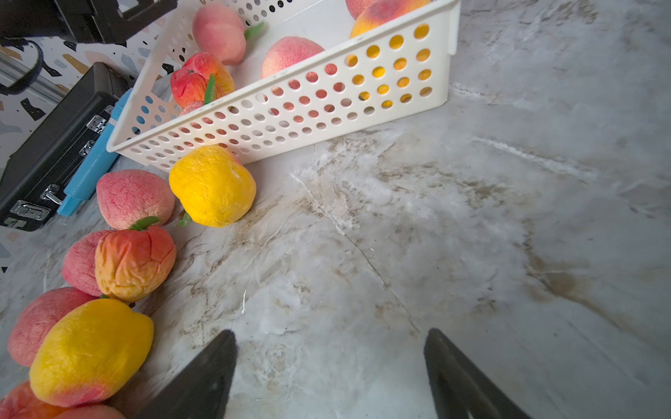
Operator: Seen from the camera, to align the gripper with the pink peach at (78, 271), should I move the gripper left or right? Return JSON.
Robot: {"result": "left"}
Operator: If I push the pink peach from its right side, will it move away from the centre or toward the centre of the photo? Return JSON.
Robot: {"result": "away from the centre"}
